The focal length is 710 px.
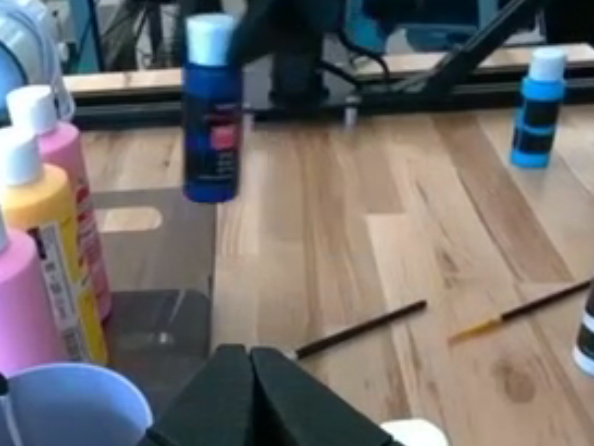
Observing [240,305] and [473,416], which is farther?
[240,305]

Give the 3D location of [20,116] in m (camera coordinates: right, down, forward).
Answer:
(-0.164, -0.064, 0.403)

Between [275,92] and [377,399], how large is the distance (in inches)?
17.65

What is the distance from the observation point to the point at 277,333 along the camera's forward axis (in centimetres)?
47.9

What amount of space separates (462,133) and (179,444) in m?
0.701

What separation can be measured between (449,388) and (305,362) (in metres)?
0.088

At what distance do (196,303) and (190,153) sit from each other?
151mm

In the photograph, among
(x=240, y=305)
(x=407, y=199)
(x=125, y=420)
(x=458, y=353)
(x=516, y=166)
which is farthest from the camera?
(x=516, y=166)

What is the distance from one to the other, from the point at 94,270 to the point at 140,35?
7.913 ft

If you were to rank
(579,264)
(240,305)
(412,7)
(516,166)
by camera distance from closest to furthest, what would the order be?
(412,7)
(240,305)
(579,264)
(516,166)

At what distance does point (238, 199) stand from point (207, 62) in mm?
279

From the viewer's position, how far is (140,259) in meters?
0.551

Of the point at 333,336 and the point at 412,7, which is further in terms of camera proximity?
the point at 333,336

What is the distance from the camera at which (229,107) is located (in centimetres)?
38.1

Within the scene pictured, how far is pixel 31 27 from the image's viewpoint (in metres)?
0.635

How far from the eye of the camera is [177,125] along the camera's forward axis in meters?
0.780

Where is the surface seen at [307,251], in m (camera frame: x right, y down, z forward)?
(0.006, 0.023, 0.564)

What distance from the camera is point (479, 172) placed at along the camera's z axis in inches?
26.44

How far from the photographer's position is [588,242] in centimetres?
57.0

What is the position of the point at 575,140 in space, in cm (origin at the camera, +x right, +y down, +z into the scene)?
(25.9, -7.7, 72.2)

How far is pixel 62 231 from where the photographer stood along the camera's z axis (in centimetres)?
37.3

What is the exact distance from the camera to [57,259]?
1.233 ft

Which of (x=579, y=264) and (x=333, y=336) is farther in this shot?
(x=579, y=264)
